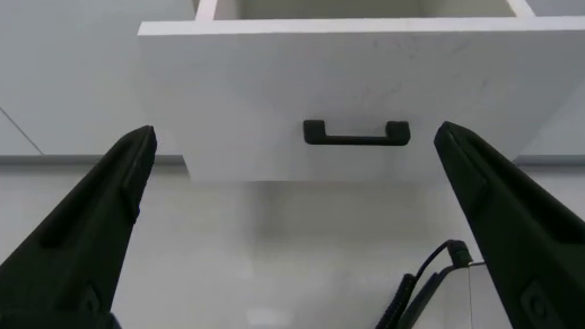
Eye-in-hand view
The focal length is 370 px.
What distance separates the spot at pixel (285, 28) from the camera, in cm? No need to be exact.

28 centimetres.

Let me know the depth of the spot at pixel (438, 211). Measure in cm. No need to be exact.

It's 76 centimetres away.

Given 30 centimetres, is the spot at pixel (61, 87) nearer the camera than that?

no

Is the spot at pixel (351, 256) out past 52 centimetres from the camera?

yes

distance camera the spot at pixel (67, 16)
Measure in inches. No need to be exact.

Roughly 18 inches from the viewpoint.

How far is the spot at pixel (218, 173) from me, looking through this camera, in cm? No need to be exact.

It's roughly 42 centimetres from the lens.

